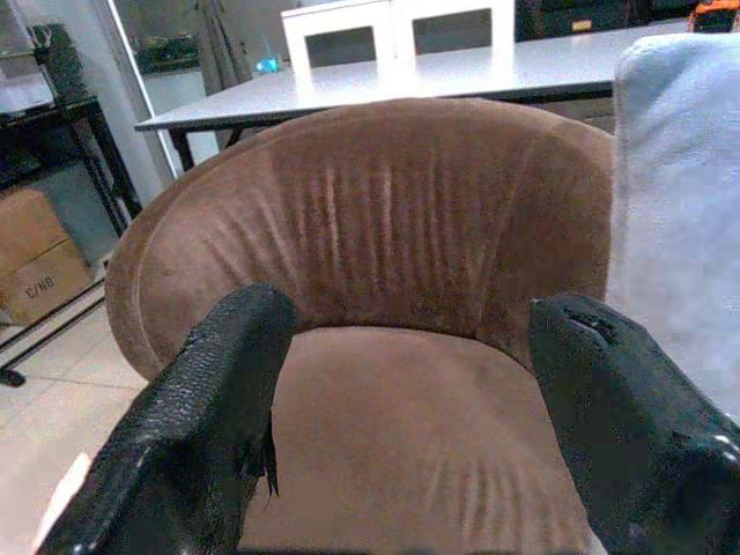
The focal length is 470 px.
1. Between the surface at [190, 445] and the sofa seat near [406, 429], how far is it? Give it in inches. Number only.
23.7
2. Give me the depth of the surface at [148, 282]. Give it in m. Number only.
0.728
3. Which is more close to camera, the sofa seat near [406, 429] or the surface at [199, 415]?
surface at [199, 415]
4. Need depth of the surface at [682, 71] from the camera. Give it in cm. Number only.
20.6
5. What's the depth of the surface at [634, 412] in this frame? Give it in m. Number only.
0.066
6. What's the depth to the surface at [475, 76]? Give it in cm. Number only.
99.4
